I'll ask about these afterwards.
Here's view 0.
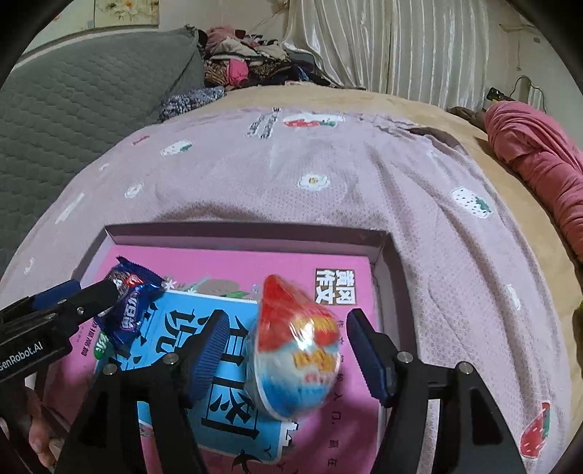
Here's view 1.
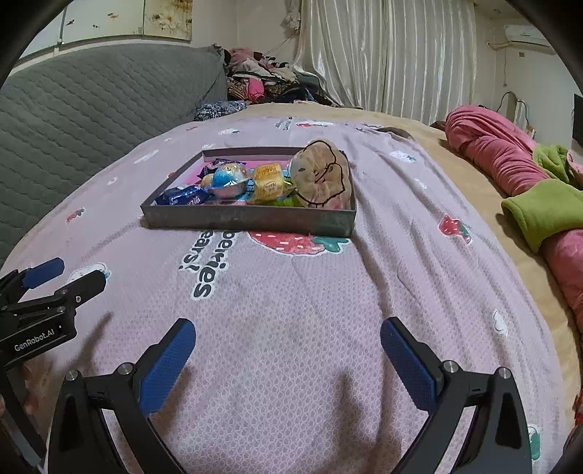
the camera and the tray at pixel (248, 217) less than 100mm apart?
no
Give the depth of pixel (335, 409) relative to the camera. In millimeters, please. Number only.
117
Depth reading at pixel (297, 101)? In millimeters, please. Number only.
1531
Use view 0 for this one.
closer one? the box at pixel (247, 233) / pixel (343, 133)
box at pixel (247, 233)
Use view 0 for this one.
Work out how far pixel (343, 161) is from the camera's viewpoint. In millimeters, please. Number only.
283
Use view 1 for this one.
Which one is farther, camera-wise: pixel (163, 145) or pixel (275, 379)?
pixel (163, 145)
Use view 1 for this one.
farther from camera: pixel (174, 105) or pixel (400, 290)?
pixel (174, 105)
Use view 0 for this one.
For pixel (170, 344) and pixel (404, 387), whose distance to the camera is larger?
pixel (170, 344)
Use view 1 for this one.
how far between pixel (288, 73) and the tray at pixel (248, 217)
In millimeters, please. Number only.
2072
